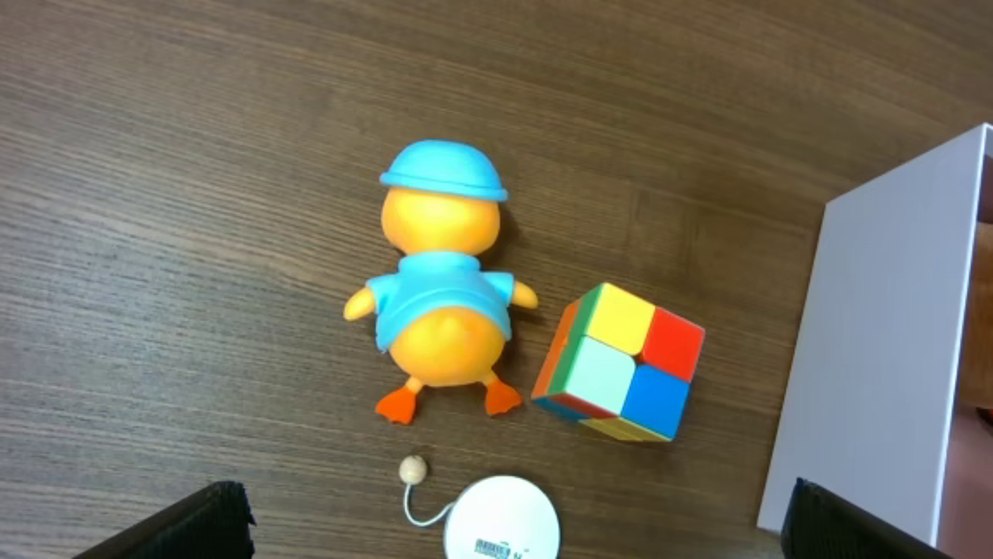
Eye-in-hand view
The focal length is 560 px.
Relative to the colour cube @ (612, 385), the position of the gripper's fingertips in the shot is lower.
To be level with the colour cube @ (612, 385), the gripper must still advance 4.5 inches.
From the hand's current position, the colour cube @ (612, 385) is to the right.
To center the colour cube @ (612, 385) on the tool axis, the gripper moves 1.5 inches to the right and 2.0 inches down.
